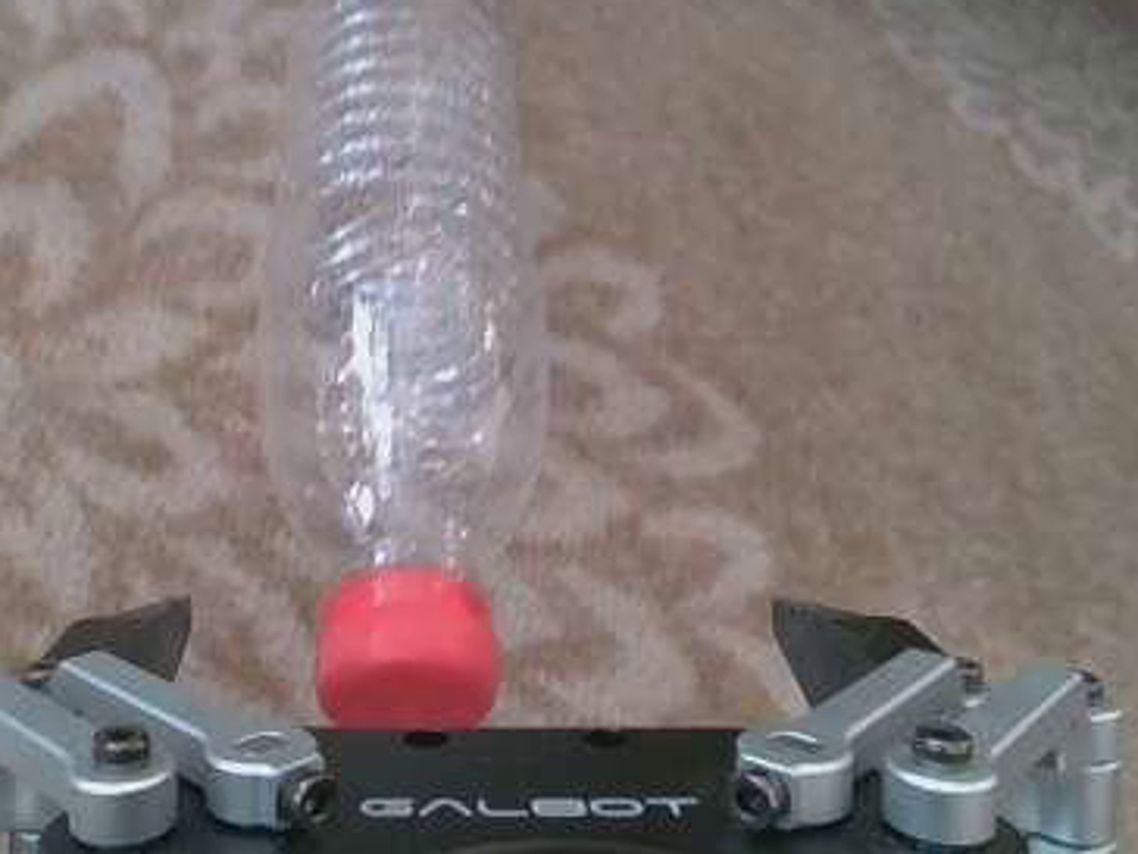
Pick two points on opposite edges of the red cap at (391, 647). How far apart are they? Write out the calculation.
Physical size ~ 3.1 cm
Edges: (317, 647), (498, 647)
Apparent size = 498 - 317 = 181 px
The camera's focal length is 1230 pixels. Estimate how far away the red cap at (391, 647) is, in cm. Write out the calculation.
Distance from the camera = focal length * physical size / apparent size = 1230 * 3.1 / 181 = 21.1 cm
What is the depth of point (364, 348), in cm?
24.5
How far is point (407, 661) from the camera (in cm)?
20.3
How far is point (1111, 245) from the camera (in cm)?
61.6
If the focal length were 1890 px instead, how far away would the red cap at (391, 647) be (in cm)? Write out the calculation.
Distance from the camera = focal length * physical size / apparent size = 1890 * 3.1 / 181 = 32.4 cm
